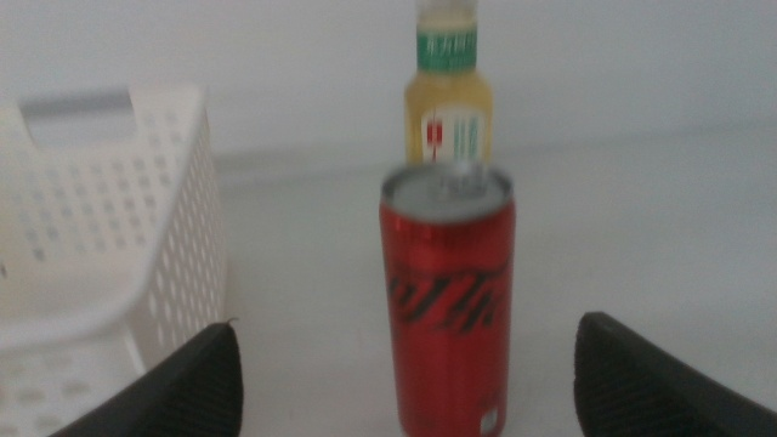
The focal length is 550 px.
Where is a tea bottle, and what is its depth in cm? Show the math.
Location: (443, 103)
Endpoints: (410, 81), (487, 81)
Size in pixels = 487 − 410 = 77 px
Real size ≈ 5.2 cm
Depth = focal length × real size / size in pixels = 550 × 5.2 / 77 = 37.1 cm
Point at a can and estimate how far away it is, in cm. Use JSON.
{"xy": [448, 302], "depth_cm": 22.1}
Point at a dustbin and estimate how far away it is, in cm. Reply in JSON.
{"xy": [98, 243], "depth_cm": 42.2}
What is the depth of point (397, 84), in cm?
55.2
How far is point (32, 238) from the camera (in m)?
0.41
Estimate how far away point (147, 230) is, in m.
0.42
